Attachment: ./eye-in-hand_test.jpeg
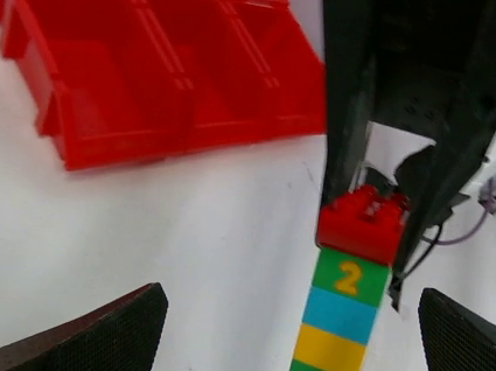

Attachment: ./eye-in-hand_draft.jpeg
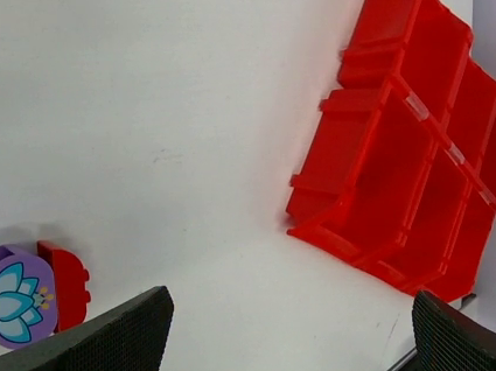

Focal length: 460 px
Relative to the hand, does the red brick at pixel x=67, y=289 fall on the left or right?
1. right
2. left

2

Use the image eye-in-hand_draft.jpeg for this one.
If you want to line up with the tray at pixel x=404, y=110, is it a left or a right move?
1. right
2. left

1

